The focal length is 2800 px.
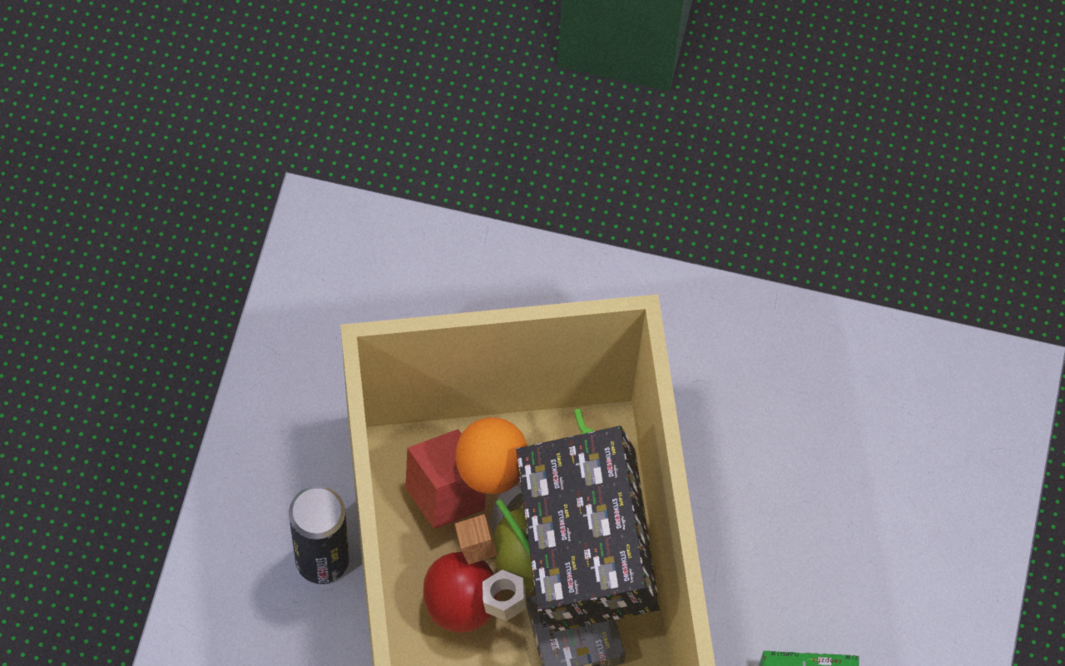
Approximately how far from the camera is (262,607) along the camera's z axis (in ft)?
8.95

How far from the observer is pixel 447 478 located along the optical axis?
269.4 centimetres

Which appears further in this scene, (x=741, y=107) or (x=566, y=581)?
(x=741, y=107)

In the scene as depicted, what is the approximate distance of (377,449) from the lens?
2798 mm

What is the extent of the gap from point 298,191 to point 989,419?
74.9 cm

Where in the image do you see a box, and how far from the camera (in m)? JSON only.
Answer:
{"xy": [586, 529], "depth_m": 2.573}

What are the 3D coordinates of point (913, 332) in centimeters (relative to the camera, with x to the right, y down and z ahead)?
(39.0, 0.0, 287.3)

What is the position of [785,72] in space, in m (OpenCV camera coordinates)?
(0.344, -0.354, 3.802)

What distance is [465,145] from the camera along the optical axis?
374.0 cm

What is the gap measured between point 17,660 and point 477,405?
0.91 metres

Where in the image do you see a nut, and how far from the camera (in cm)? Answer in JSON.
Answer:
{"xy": [498, 585], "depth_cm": 265.9}

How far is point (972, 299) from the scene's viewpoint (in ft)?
12.03

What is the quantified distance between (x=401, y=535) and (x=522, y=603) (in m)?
0.18

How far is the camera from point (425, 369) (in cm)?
269.7

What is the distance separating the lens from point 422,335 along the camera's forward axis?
262.7cm

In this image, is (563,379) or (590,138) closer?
(563,379)

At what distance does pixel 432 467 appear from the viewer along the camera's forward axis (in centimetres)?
270.2

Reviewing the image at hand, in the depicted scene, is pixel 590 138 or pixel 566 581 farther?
pixel 590 138

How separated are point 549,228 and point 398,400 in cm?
96.7
